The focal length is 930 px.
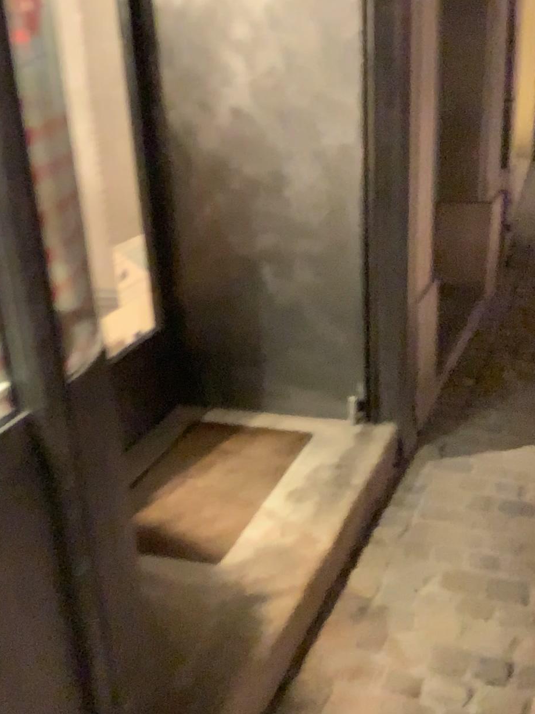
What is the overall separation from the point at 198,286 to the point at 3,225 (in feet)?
5.36

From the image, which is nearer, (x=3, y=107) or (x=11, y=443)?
(x=3, y=107)

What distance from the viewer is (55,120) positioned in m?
2.62

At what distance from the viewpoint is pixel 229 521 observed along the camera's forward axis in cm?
232

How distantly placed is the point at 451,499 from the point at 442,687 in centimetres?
79

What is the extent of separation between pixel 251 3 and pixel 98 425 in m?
1.42

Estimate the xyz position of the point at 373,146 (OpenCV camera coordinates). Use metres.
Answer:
(0.29, -0.57, 2.54)

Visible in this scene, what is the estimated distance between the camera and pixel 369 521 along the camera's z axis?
98.6 inches

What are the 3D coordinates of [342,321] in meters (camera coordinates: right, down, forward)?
(0.22, -0.10, 2.71)

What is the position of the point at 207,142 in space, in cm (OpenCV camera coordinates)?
(-17, -60, 266)

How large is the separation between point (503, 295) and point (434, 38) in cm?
125

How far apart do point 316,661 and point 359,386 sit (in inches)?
38.8

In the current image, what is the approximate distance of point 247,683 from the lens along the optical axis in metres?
1.77

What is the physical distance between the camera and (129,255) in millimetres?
2821

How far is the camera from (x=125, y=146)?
8.95 feet

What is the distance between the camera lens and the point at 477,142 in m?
4.16

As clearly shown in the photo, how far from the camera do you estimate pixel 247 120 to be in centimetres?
260

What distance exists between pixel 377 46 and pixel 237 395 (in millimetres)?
1100

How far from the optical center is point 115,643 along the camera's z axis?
165cm
